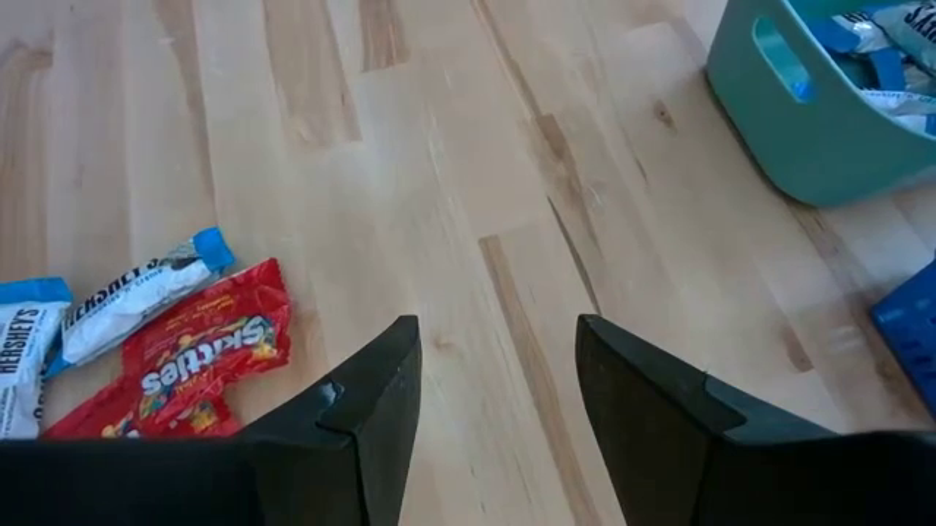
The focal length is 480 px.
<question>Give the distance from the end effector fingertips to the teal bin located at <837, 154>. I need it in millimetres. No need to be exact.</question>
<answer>190</answer>
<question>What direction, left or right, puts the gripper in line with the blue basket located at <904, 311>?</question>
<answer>right</answer>
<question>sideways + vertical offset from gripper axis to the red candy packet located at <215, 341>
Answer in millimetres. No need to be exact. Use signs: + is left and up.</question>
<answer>(+123, -52)</answer>
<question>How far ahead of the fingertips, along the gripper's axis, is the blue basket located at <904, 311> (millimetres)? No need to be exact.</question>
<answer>90</answer>
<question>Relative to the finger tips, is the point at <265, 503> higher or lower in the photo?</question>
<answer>lower</answer>
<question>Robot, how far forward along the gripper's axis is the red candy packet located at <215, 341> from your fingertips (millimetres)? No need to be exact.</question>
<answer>91</answer>
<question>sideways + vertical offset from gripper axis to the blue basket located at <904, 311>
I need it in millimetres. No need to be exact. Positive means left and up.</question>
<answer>(-180, -37)</answer>
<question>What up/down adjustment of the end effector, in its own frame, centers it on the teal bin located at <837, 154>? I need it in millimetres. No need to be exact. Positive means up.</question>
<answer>+28</answer>
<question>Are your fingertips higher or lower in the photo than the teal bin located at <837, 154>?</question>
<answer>lower</answer>
